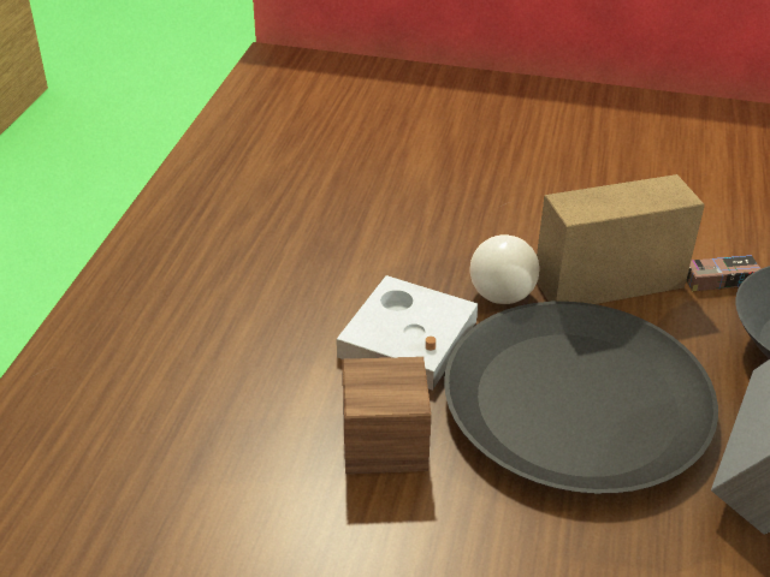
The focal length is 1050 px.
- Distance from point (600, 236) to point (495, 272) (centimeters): 8.7 centimeters
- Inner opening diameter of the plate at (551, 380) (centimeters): 19.2 centimeters
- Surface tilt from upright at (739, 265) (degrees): 90 deg
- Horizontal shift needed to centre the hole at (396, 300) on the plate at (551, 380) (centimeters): 16.4 centimeters
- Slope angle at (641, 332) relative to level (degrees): 33 deg
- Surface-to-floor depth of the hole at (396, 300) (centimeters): 1.1 centimeters
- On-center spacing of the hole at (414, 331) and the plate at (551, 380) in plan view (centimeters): 13.3 centimeters
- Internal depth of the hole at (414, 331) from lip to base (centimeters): 0.3 centimeters
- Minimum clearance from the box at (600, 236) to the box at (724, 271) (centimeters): 0.5 centimeters
